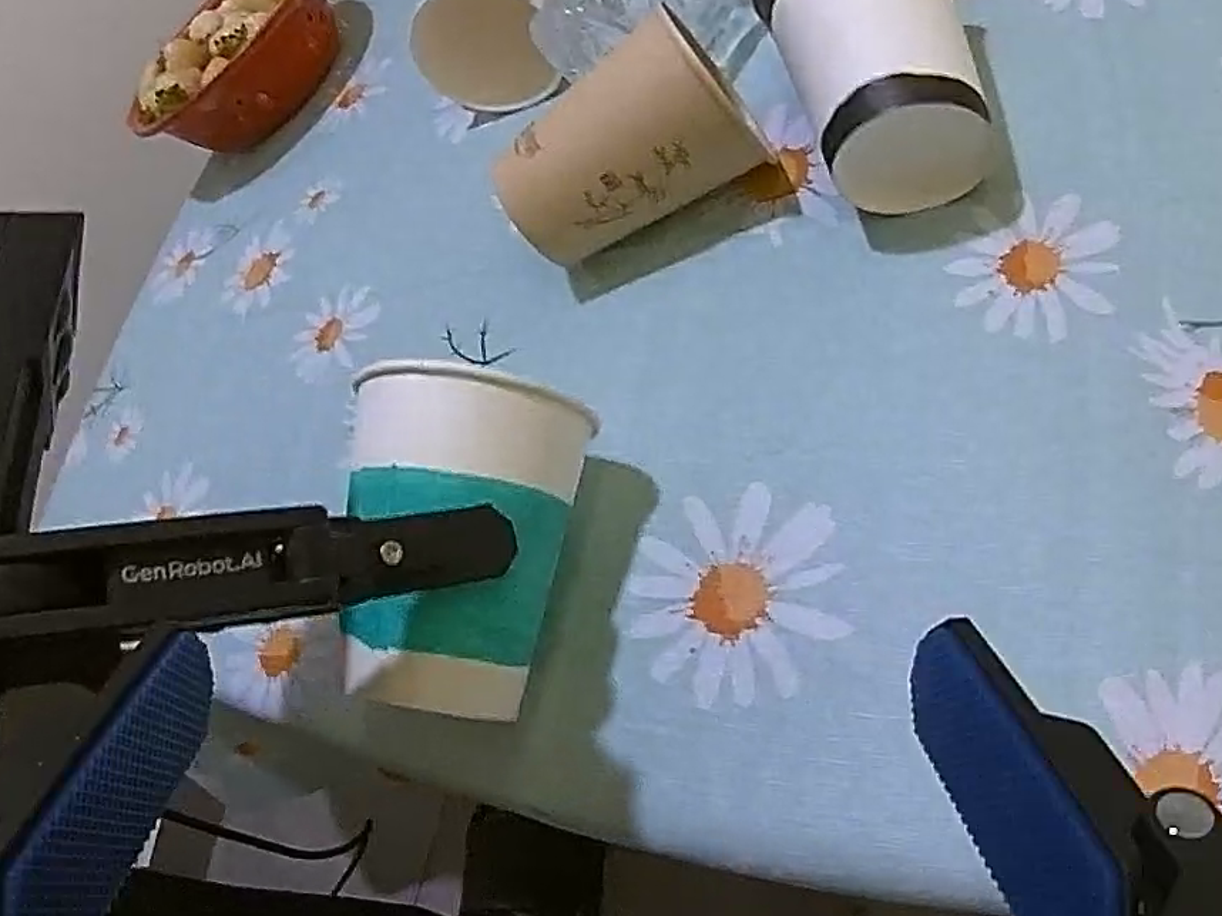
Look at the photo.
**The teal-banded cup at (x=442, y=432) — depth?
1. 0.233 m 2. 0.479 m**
1

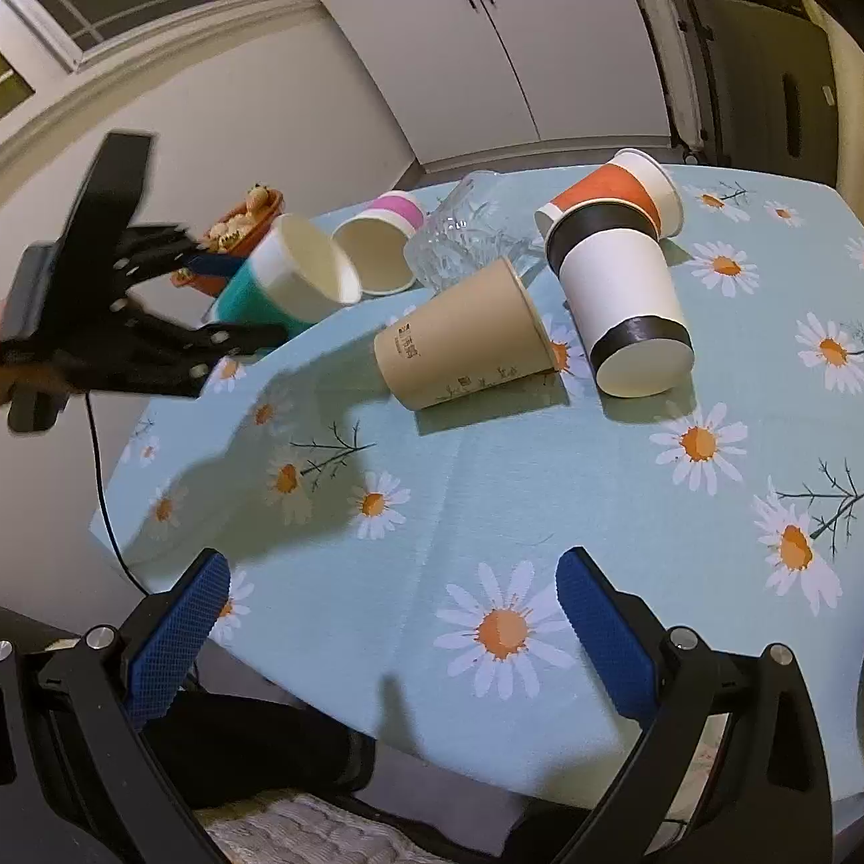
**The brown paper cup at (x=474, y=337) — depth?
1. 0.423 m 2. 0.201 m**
2

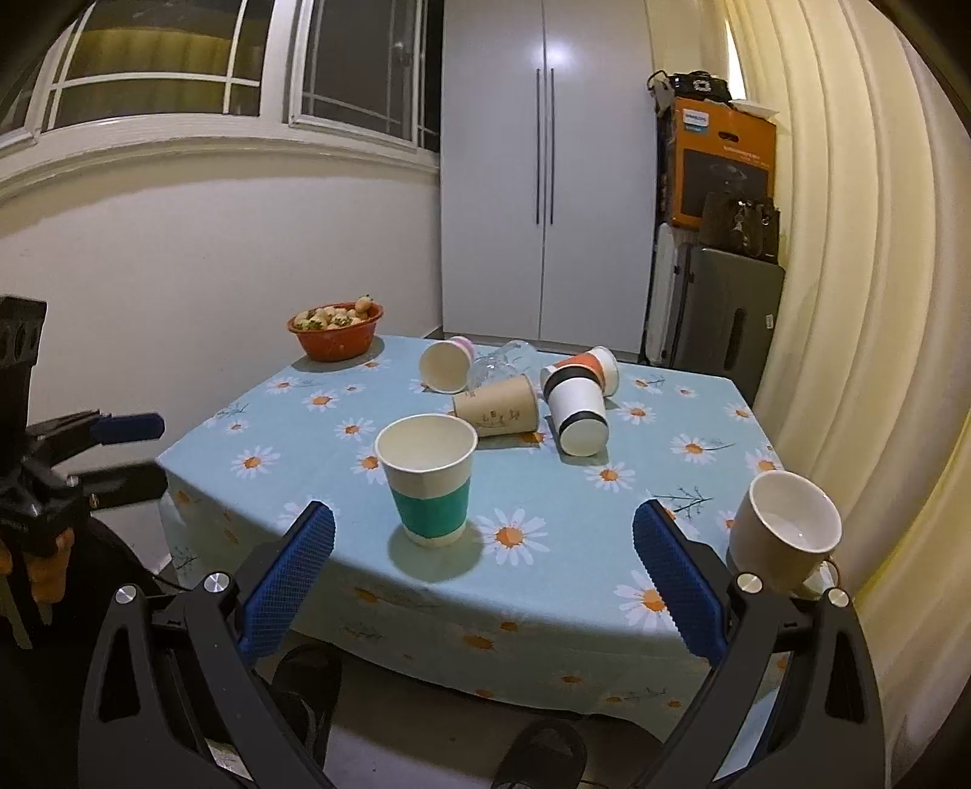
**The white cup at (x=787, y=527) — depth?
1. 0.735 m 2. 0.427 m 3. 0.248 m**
3

